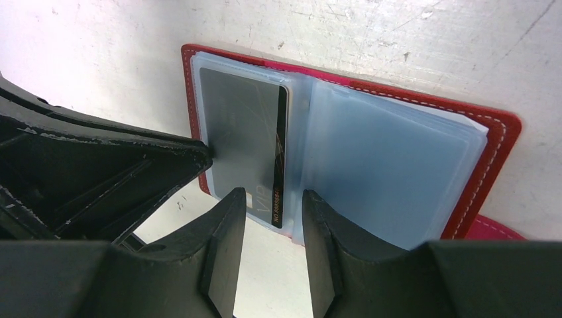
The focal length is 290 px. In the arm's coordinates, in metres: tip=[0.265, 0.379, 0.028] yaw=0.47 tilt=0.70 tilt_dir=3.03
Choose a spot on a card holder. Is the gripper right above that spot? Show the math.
Card holder: pixel (500, 122)
Going straight down, the gripper lands at: (279, 188)
Error right in the picture ≈ 0.082 m
Error up in the picture ≈ 0.054 m
Picture right, in the arm's axes = (cos(yaw), sin(yaw)) = (cos(0.47), sin(0.47)) = (0.892, 0.453)
Picture up, in the arm's axes = (-sin(yaw), cos(yaw)) = (-0.453, 0.892)
Move = error right × picture right + error up × picture up = 0.082 × (0.892, 0.453) + 0.054 × (-0.453, 0.892) = (0.049, 0.085) m
New position = tip + move = (0.265, 0.379) + (0.049, 0.085) = (0.314, 0.464) m
Length of the move = √(0.049² + 0.085²) = 0.098 m
Lined up (within 0.02 m)? 0.098 ≥ 0.02, so no
